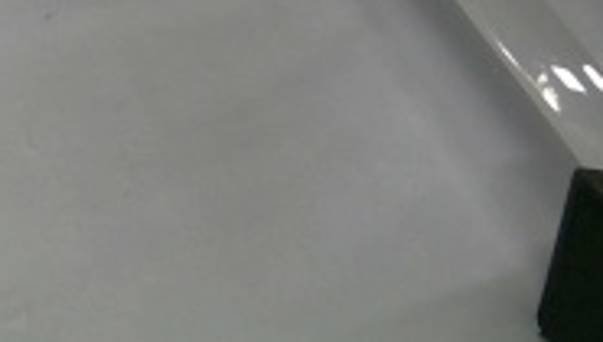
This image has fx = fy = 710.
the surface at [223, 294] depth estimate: 124 mm
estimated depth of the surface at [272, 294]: 126 mm
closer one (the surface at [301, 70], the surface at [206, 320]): the surface at [206, 320]
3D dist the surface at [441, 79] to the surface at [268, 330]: 63 mm
